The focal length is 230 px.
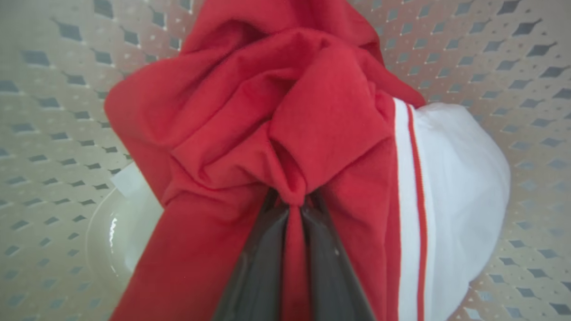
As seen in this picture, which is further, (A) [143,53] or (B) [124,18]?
(A) [143,53]

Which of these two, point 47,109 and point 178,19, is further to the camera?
point 178,19

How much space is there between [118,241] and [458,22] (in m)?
0.244

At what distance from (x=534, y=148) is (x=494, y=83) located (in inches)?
1.69

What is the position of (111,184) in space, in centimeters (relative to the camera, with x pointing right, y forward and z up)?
(-11.6, 15.2, -1.6)

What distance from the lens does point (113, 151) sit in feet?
0.478

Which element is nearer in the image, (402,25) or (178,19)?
(178,19)

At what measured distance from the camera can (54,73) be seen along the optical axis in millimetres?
88

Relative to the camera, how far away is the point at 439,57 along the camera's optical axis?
0.135m

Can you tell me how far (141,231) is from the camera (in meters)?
0.150

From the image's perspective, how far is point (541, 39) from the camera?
9.6 centimetres

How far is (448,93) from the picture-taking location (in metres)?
0.144

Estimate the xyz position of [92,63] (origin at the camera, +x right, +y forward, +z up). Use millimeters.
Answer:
(-84, 99, 42)

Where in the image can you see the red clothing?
(281, 121)

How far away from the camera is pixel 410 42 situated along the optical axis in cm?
14.1

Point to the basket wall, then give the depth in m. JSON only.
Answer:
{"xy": [533, 61], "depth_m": 0.103}

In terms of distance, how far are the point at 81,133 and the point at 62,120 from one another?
1.6 centimetres

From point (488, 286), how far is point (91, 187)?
0.243 m

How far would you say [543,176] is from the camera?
11.3cm
